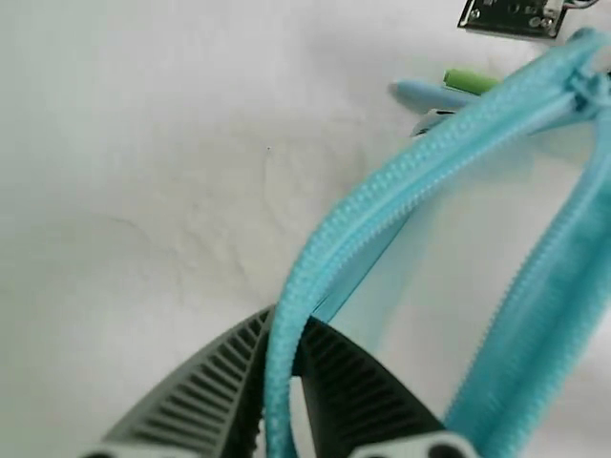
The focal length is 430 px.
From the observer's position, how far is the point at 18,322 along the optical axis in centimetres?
29.4

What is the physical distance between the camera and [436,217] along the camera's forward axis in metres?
0.29

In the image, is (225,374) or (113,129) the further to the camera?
(113,129)

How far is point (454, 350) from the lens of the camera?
28.4cm

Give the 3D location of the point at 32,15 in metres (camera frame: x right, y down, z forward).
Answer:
(-0.197, -0.155, 0.309)

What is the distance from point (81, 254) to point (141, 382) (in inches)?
3.77

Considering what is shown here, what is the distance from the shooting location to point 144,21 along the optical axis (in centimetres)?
30.4

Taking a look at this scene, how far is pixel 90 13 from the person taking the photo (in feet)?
1.00

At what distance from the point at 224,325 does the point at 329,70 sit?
0.616 ft

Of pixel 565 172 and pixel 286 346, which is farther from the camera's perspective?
pixel 565 172

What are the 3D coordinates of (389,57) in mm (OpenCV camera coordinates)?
(57, -118, 295)

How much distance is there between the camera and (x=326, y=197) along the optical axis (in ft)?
0.95

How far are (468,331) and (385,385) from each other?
211mm

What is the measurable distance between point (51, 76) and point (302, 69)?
0.582 feet

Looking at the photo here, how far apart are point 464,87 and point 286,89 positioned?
11.8cm

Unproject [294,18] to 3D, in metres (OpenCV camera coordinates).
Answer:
(-0.009, -0.147, 0.299)

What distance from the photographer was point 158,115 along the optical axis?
0.30 metres

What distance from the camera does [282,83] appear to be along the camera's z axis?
0.30m

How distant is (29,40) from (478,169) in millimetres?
328

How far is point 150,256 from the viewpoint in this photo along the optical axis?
0.964ft

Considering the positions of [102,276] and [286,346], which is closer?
[286,346]
